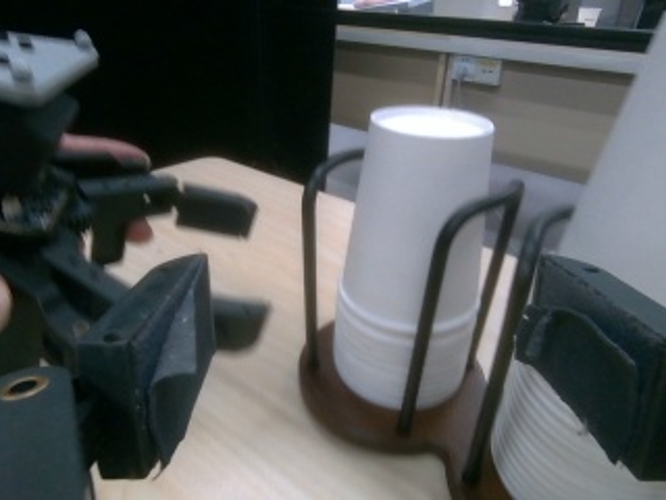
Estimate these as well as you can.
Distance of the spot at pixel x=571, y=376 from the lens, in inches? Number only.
3.3
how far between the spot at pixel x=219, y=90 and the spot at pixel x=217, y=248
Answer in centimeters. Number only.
121.8
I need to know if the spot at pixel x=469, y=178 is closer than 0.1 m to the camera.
no
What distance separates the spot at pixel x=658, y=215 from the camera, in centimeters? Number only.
12.5
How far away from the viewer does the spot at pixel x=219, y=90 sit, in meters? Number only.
1.470
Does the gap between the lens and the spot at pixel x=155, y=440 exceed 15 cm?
no
